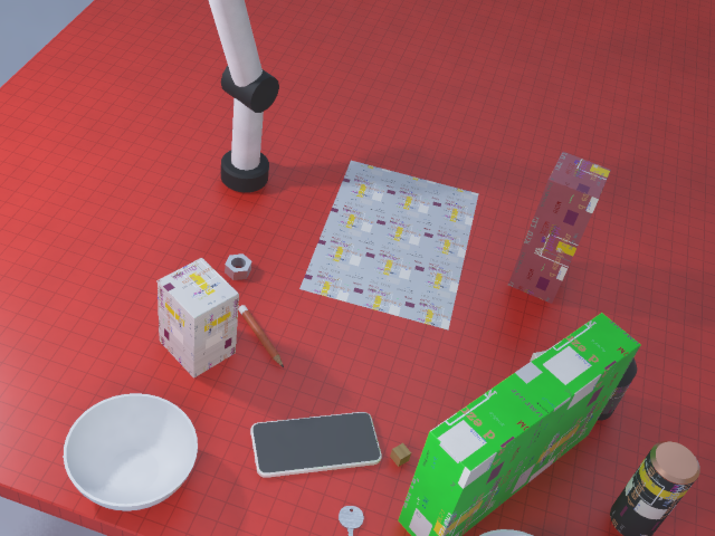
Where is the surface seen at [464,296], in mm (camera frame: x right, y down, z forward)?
(150, 40, 1255)

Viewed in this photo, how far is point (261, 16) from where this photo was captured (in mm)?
1690

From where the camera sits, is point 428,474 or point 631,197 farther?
point 631,197

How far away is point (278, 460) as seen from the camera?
1.02 meters

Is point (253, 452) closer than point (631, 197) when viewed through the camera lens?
Yes

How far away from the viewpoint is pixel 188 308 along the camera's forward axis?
1.02 m

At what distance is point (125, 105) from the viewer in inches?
56.93

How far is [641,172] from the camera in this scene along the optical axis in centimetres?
151.2

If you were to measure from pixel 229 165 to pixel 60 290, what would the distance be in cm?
31.5

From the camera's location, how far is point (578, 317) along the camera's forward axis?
49.48 inches

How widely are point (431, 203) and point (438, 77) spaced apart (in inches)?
13.78

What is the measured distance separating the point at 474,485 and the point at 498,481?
2.88 inches

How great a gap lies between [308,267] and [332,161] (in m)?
0.24

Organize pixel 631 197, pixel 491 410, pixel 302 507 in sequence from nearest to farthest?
pixel 491 410
pixel 302 507
pixel 631 197

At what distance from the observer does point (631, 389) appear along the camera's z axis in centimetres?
118.0

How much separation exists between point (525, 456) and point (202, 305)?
39.8 cm

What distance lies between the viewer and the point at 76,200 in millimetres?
1280

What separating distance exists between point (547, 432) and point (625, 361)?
121 mm

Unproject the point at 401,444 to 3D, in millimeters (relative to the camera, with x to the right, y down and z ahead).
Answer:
(52, 208, 1051)

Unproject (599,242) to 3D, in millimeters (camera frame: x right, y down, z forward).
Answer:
(371, -39, 1373)

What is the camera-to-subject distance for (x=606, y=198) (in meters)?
1.45

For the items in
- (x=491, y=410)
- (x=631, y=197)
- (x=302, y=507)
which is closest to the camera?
(x=491, y=410)

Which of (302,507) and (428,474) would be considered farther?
(302,507)
